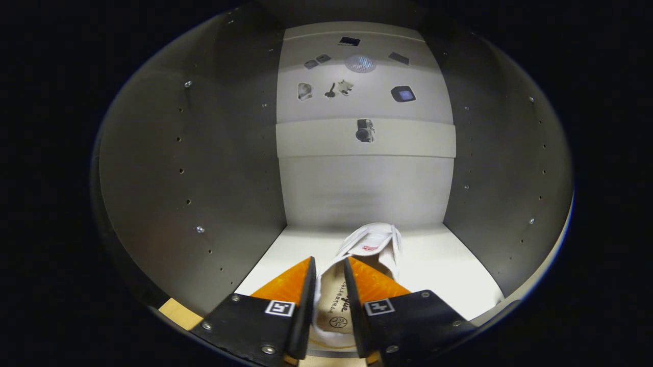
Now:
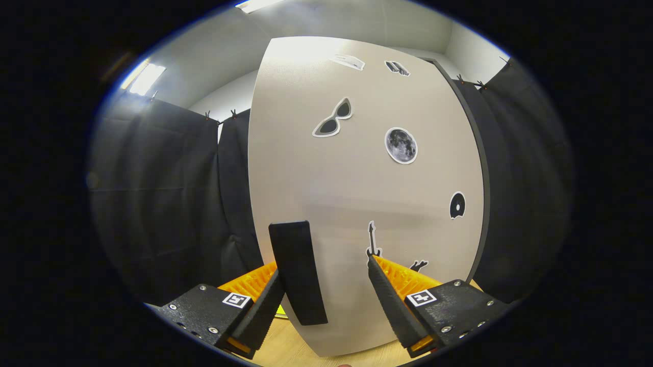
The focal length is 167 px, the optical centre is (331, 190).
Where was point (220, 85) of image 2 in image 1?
out of view
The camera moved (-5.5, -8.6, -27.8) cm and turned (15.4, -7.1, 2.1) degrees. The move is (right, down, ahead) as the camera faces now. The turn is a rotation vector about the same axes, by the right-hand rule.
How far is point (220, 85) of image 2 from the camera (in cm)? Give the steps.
In image 1: out of view, so can't triangulate
Depth ≈ 133.2 cm
